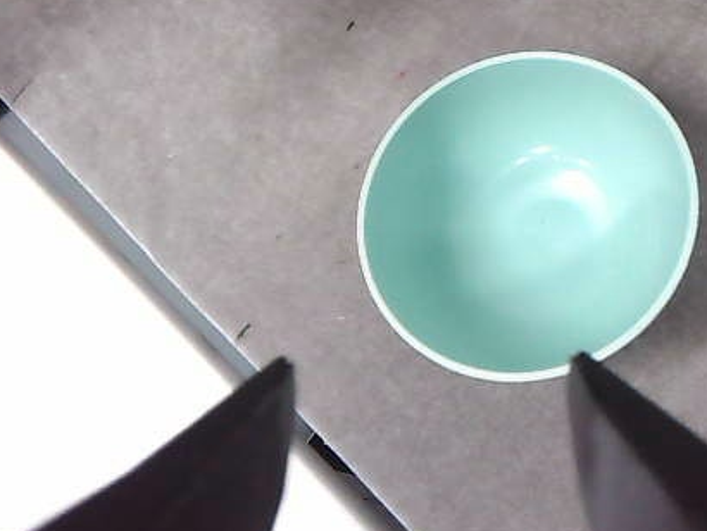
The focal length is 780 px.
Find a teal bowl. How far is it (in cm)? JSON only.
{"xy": [526, 218], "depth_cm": 32.5}
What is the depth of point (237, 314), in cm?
36.0
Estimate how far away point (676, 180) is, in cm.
26.3
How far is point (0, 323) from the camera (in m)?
0.407
